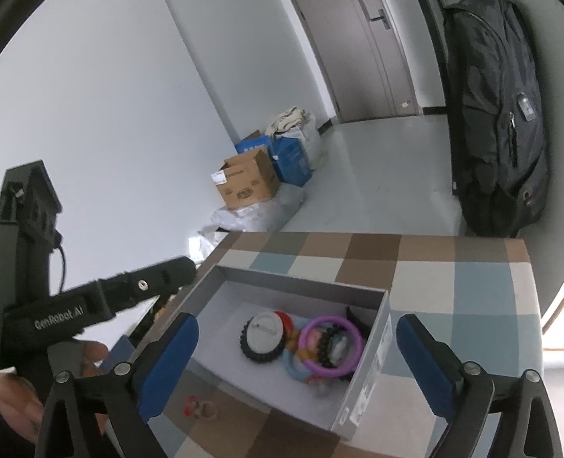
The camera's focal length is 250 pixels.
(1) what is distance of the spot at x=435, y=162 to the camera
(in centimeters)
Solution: About 115.0 centimeters.
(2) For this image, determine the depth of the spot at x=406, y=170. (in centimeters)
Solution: About 119.0 centimeters.
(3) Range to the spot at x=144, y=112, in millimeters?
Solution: About 916 millimeters.
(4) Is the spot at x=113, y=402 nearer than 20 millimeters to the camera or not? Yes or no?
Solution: No.
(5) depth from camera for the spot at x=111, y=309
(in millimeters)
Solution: About 93 millimeters.
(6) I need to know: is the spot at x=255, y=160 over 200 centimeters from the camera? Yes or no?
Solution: No.
